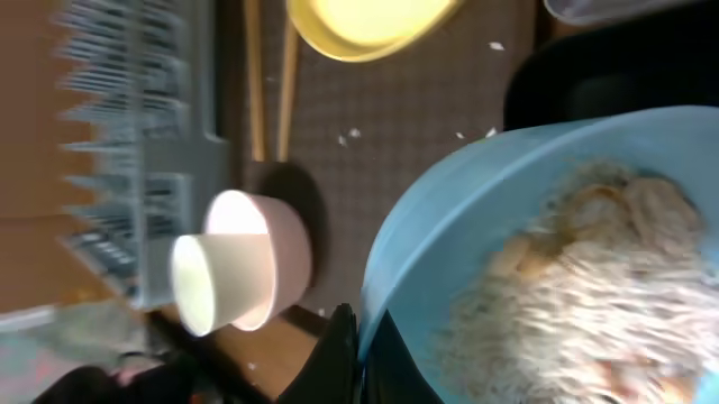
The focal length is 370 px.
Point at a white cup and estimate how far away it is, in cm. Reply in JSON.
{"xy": [223, 263], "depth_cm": 26.4}
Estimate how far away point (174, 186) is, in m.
0.35
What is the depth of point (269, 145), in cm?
34.8
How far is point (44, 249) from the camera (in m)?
0.79
